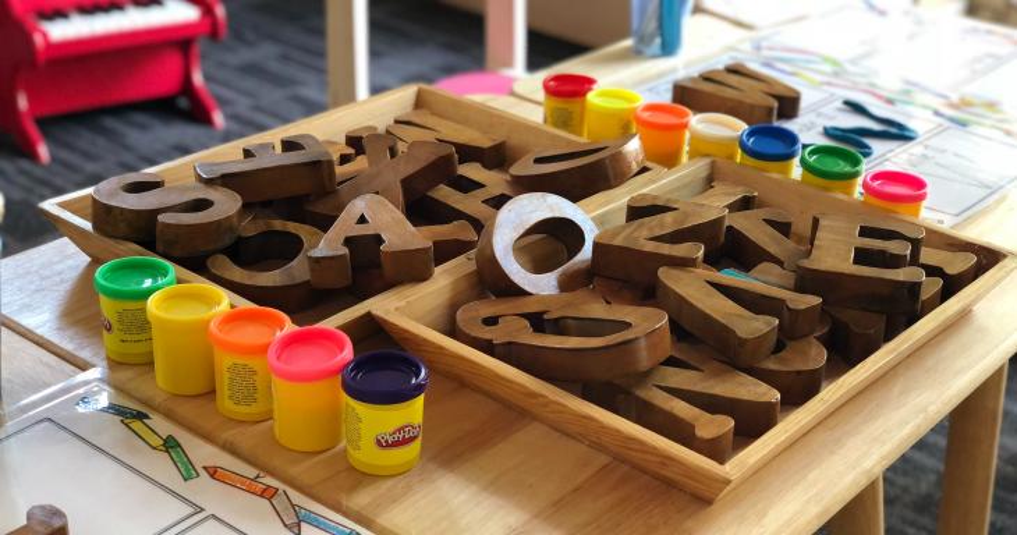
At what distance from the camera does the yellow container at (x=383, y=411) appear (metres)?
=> 1.37
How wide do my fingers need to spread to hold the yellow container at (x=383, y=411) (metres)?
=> 0.06
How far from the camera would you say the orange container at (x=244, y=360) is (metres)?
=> 1.43
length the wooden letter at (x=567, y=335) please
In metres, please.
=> 0.17
